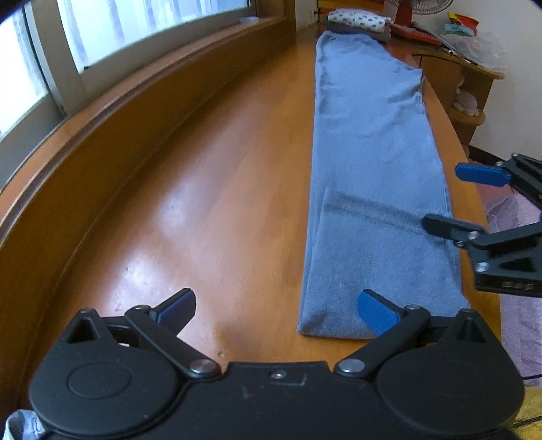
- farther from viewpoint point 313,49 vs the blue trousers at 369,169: point 313,49
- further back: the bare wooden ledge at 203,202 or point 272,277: bare wooden ledge at 203,202
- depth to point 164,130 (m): 0.304
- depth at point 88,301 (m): 0.177
